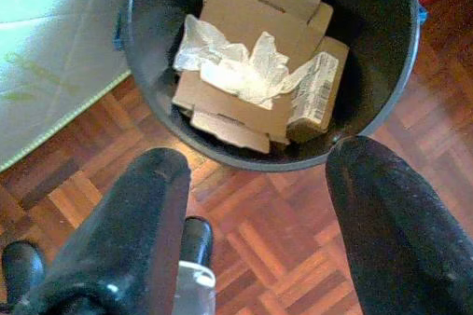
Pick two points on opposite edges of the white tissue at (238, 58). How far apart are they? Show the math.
Real span ~ 15.8 cm
Edges: (184, 34), (297, 85)
Apparent span = sqrt((297 - 184)**2 + (85 - 34)**2) = 124 px
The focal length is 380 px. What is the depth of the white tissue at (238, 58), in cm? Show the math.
Depth = focal length * real span / apparent span = 380 * 15.8 / 124 = 48.4 cm
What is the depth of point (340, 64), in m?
0.452
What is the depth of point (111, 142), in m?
0.640
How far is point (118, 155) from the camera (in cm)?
64.2
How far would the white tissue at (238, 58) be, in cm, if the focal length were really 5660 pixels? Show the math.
Depth = focal length * real span / apparent span = 5660 * 15.8 / 124 = 721.2 cm
